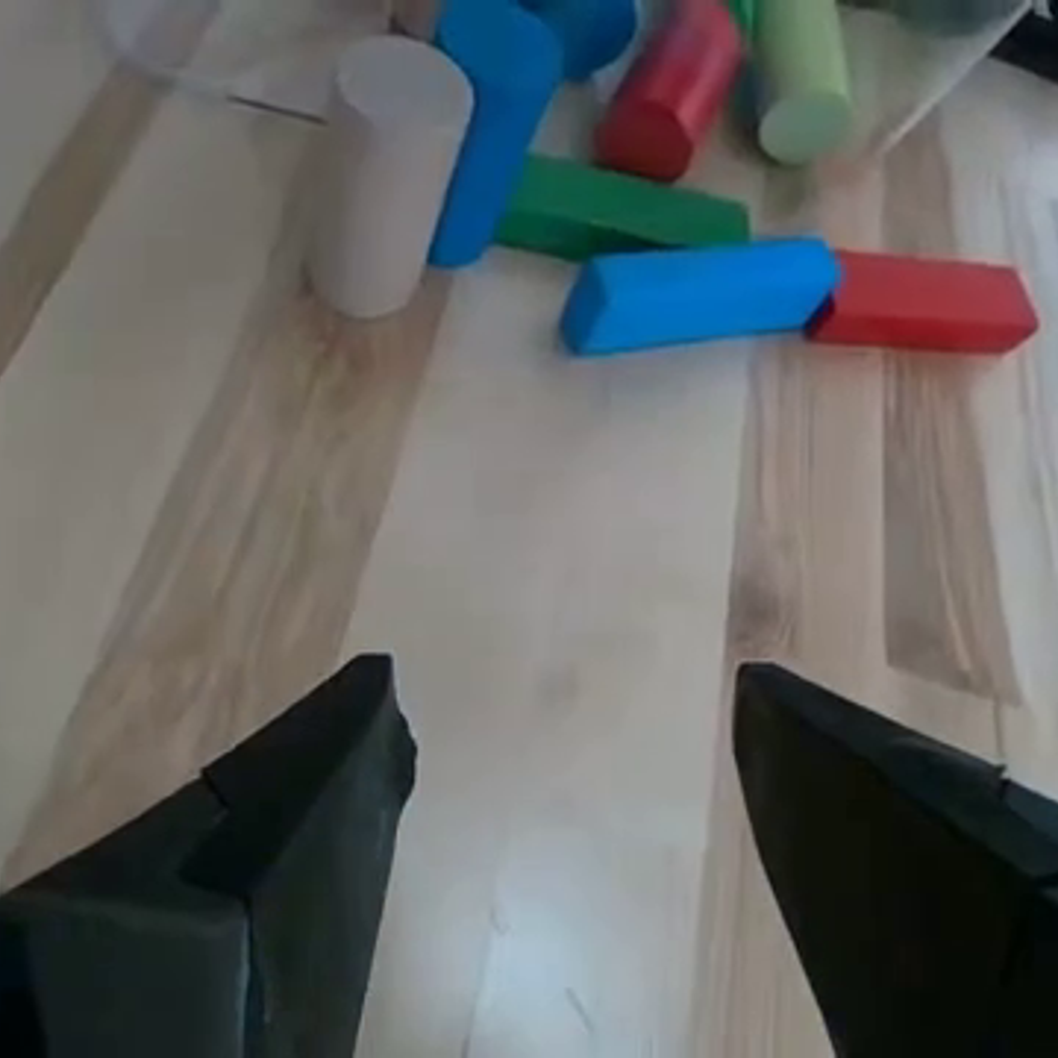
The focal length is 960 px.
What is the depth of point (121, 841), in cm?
6.5
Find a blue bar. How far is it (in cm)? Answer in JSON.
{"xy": [697, 295], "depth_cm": 25.0}
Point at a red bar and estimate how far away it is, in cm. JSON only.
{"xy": [915, 301], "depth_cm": 28.0}
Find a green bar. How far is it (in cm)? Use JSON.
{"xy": [618, 216], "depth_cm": 26.4}
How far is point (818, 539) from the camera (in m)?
0.251
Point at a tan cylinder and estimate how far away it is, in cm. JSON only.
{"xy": [383, 133], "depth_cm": 19.6}
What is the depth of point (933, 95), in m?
0.322
